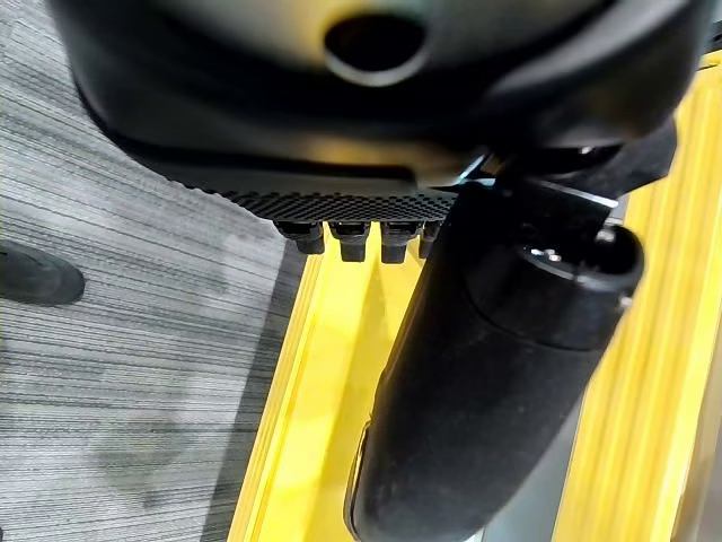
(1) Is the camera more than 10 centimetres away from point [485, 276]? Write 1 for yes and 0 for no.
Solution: 0
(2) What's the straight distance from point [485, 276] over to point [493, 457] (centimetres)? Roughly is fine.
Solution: 4
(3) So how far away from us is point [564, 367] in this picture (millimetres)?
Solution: 65
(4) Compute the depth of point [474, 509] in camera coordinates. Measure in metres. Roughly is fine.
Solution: 0.09
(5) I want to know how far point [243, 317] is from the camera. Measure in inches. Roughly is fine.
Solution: 23
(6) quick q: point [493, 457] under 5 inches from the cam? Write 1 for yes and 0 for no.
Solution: 1
